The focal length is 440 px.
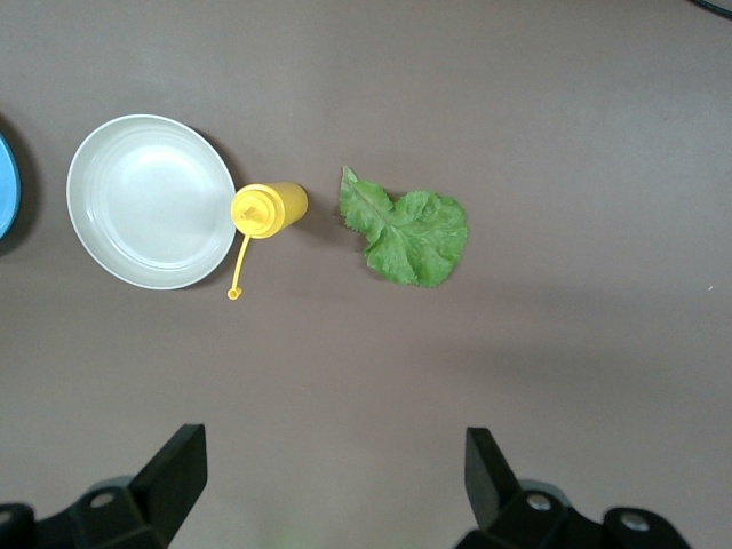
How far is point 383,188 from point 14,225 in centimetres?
45.5

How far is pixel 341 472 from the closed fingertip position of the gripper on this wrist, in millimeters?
486

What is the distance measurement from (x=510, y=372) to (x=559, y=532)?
486 mm

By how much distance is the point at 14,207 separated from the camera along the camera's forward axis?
0.509 meters

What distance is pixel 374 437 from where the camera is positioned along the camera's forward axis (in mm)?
587

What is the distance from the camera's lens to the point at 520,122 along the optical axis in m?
0.488

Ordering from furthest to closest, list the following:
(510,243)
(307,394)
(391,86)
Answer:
(307,394), (510,243), (391,86)

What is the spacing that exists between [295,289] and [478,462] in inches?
17.10

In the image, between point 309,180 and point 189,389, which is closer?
point 309,180

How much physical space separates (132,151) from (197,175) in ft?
0.257

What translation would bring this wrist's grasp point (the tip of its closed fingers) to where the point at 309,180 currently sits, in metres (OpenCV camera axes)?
(-0.058, -0.171, 0.348)

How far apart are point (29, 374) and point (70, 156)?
299 millimetres

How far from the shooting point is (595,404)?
1.846 feet

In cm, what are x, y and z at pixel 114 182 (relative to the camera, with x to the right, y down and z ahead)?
(-29.7, -11.0, 51.3)

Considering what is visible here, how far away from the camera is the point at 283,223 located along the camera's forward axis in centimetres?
39.8

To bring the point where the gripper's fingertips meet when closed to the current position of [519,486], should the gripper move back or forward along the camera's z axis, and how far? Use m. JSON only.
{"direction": "back", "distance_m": 0.048}

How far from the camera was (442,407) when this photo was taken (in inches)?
22.54

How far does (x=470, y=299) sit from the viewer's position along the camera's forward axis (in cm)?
53.7

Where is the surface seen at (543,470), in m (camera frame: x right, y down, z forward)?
(0.234, 0.260, 0.588)

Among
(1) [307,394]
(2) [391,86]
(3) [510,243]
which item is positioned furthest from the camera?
(1) [307,394]

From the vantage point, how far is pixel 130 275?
524 mm

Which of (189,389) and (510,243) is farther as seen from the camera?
(189,389)

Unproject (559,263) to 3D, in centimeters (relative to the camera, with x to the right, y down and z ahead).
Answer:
(22.6, -1.5, 52.3)

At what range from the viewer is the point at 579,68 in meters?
0.472

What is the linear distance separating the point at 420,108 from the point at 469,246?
0.547ft

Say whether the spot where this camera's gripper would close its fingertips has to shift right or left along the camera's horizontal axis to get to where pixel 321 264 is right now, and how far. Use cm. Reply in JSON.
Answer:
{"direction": "left", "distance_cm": 4.6}

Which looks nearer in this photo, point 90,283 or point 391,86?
point 391,86
